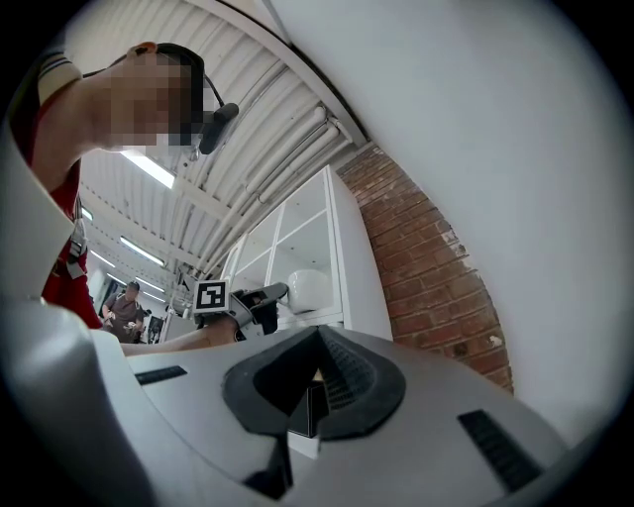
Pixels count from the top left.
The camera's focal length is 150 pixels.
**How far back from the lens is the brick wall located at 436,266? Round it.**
43 centimetres

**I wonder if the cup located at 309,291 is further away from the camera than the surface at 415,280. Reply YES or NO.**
NO

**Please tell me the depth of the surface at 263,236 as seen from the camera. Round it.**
101 centimetres

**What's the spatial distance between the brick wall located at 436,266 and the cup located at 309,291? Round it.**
44 centimetres

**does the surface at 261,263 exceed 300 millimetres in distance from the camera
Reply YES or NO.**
YES

